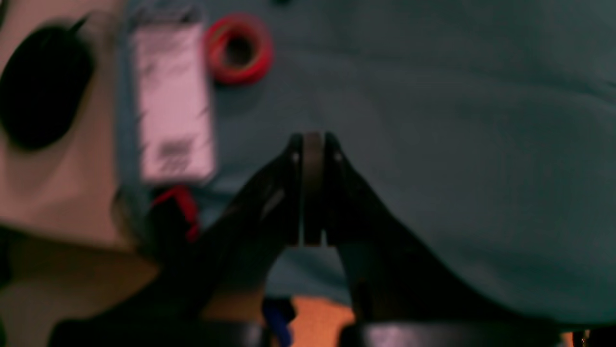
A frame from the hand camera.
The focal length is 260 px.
Pixel (130, 191) lies at roughly 7.2 inches from the camera.
In this image, the depth of pixel (365, 21) is roughly 7.7 inches.
The range from the camera to pixel (469, 266) is 7.3 inches.
The depth of pixel (80, 142) is 8.0 inches.
The range from the camera to pixel (313, 125) is 7.7 inches.
In camera coordinates, pixel (533, 38) has a depth of 7.4 inches.
